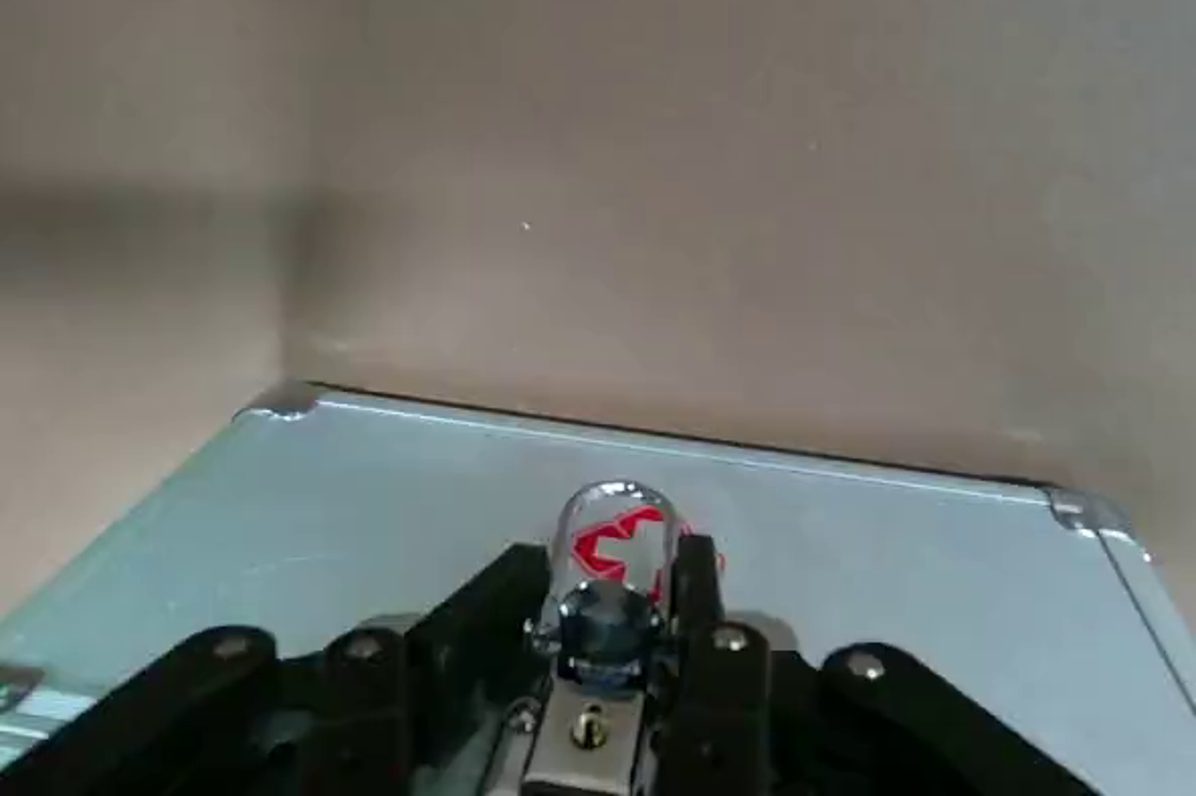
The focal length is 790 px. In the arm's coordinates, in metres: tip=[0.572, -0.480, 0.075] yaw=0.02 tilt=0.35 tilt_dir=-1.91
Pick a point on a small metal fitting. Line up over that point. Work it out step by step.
Small metal fitting: at (605, 625)
Spot straight below the gripper: (608, 576)
Offset right in the image ≈ 0.004 m
Offset up in the image ≈ 0.010 m (measured in the arm's xy plane; from this camera angle, the point appears below the landing spot)
Image right, in the arm's axes = (cos(yaw), sin(yaw)) = (cos(0.02), sin(0.02)) = (1.000, 0.020)
Image up, in the arm's axes = (-sin(yaw), cos(yaw)) = (-0.020, 1.000)
Move = offset right * image right + offset up * image up = 0.004 * (1.000, 0.020) + 0.010 * (-0.020, 1.000) = (0.004, 0.010) m
Target = tip + move = (0.572, -0.480) + (0.004, 0.010) = (0.576, -0.470) m
Distance to move = sqrt(0.004^2 + 0.010^2) = 0.011 m
Lined up before moving (within 0.02 m)? 0.011 < 0.02, so yes
